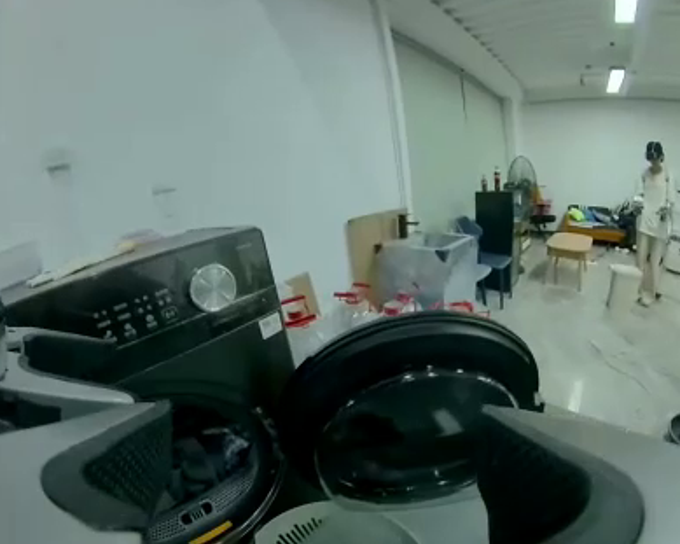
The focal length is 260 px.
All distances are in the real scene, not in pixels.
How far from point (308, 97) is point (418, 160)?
136.7 cm

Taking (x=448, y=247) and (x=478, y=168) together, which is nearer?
(x=448, y=247)

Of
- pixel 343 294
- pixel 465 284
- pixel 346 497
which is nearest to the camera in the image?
pixel 346 497

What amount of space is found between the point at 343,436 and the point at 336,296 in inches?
34.31

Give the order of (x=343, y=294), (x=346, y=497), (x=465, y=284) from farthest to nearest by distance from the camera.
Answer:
1. (x=465, y=284)
2. (x=343, y=294)
3. (x=346, y=497)

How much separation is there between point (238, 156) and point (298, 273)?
0.670 meters

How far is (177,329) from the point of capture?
11.85 inches

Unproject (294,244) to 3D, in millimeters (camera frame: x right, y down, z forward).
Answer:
(-242, -151, 1385)

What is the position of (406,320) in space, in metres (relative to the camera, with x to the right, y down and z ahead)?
(0.089, 0.065, 0.342)

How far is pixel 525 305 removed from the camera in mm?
2343

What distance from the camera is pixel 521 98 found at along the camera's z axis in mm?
4039

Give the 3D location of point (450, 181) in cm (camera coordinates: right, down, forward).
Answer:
(124.0, -102.2, 279.2)

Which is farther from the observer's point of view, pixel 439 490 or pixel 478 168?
pixel 478 168

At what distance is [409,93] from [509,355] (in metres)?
2.585

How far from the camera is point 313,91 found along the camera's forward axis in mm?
1321

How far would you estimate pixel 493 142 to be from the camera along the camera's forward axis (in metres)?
3.767

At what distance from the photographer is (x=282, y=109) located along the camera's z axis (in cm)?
121.3

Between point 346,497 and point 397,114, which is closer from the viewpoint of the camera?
point 346,497

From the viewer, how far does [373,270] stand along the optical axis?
1804 mm

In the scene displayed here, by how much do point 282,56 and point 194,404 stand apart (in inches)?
61.78

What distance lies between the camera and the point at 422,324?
33.6cm

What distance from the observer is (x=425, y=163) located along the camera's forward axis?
241.4cm

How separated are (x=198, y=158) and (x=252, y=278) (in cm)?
92.2
